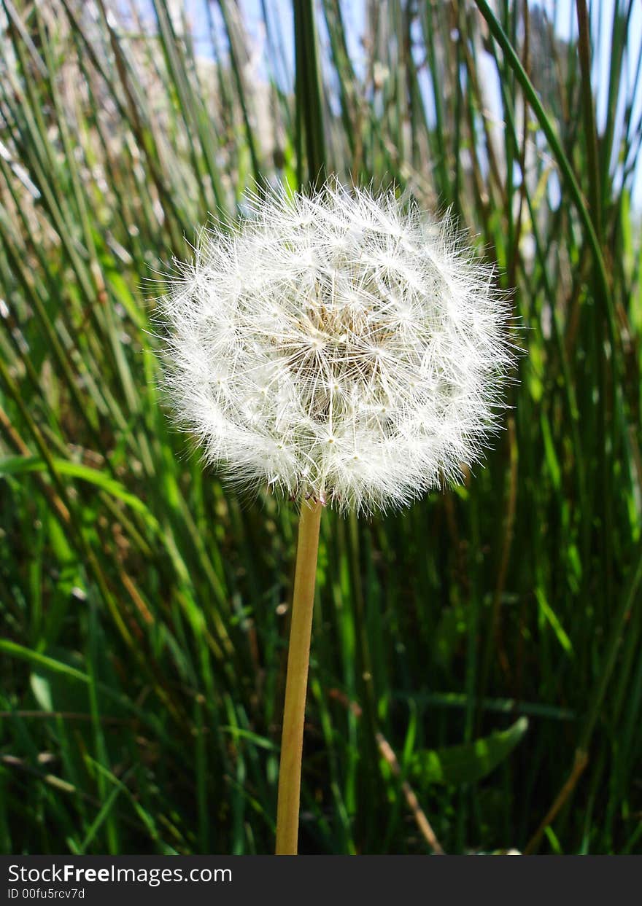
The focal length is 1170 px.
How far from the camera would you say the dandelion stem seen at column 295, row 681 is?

Approximately 6 inches.

